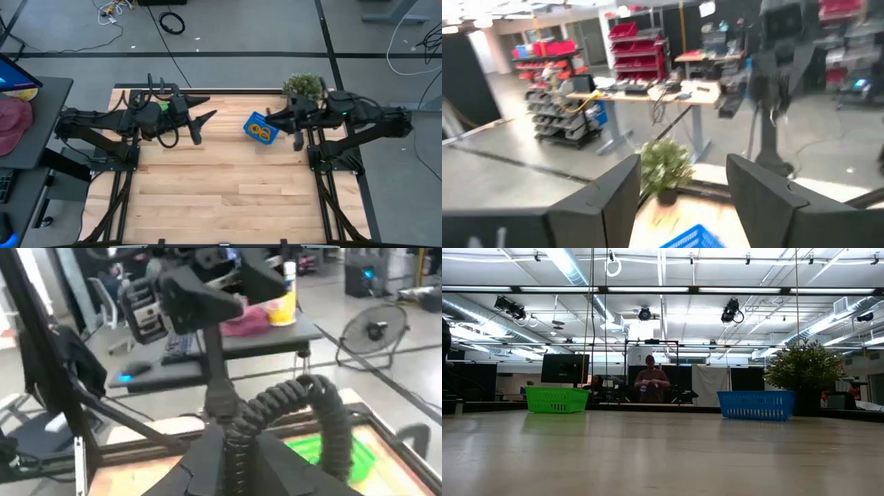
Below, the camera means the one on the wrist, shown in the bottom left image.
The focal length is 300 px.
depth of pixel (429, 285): 437 cm
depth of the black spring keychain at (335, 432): 10 cm
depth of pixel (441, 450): 180 cm
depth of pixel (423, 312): 394 cm
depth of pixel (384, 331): 274 cm
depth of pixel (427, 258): 426 cm
